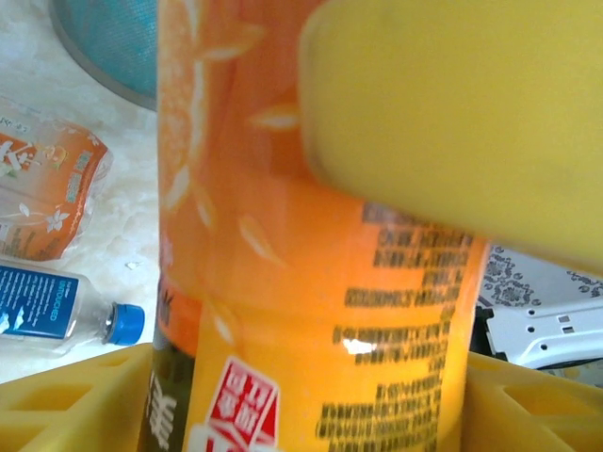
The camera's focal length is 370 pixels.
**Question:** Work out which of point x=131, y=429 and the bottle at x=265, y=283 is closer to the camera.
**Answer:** bottle at x=265, y=283

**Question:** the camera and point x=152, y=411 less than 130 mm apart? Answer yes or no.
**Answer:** Yes.

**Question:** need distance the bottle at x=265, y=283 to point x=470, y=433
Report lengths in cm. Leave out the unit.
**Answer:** 5.5

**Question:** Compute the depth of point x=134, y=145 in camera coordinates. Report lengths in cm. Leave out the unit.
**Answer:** 39.0

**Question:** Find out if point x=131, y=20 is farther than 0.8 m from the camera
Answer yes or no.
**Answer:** No.

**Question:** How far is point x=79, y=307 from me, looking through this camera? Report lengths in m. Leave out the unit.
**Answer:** 0.243

